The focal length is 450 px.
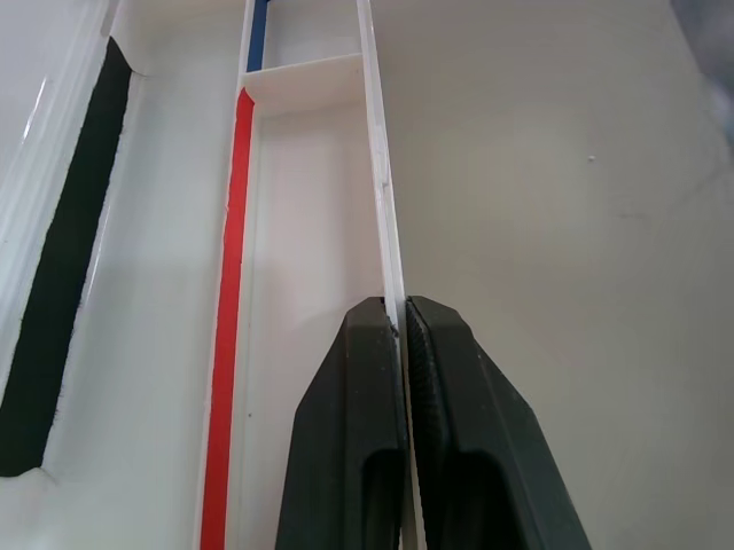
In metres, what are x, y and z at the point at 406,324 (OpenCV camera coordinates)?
(0.008, 0.009, 0.088)

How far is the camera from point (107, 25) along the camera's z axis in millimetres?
137

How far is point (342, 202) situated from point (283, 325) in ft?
0.120

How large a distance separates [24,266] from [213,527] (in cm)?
7.6

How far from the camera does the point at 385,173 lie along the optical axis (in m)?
0.102

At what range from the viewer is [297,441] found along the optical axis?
0.061m

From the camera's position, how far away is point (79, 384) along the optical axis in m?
0.112

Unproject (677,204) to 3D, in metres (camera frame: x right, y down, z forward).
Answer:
(0.081, -0.019, 0.117)

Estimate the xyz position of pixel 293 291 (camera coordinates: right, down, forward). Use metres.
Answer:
(-0.019, 0.004, 0.115)

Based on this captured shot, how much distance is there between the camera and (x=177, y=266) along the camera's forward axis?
0.402 feet

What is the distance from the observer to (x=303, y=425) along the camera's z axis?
0.063 m

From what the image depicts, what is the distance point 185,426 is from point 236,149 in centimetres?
7.5

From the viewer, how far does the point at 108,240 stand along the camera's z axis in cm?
12.8

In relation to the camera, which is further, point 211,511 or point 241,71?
point 241,71

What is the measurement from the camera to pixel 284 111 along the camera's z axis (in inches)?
5.38

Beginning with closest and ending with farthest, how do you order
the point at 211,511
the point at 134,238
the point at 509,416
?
the point at 509,416, the point at 211,511, the point at 134,238

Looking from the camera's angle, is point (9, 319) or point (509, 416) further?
point (9, 319)

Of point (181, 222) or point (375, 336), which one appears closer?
point (375, 336)

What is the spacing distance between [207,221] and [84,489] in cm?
7.2

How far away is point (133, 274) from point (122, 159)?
0.041m

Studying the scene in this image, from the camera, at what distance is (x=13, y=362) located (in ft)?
0.333

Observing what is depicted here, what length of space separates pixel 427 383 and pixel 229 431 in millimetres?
52

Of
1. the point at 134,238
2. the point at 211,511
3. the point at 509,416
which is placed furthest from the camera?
the point at 134,238
